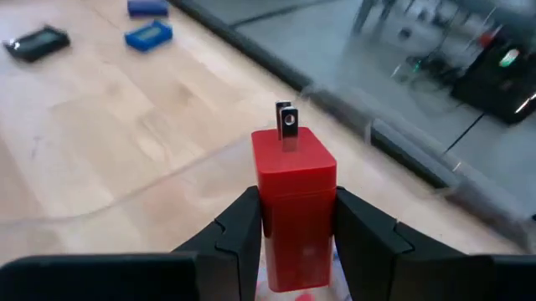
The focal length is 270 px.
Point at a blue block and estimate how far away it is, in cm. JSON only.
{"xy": [153, 34], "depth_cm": 38.6}
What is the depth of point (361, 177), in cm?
29.5
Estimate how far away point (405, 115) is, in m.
1.778
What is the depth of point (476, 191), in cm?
28.6
